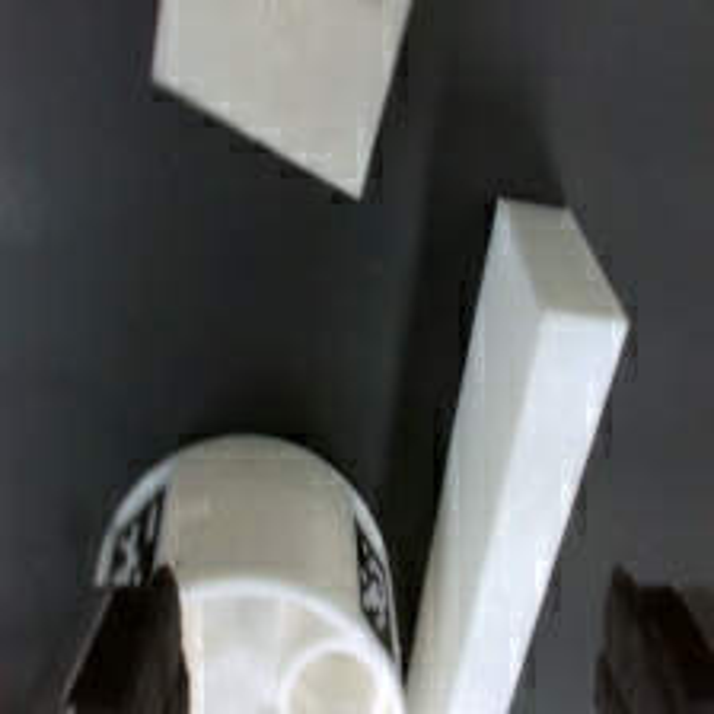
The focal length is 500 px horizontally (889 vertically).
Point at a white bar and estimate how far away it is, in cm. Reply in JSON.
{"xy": [549, 333], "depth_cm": 11.1}
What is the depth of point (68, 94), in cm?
11.1
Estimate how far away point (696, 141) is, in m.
0.133
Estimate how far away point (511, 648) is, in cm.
14.9
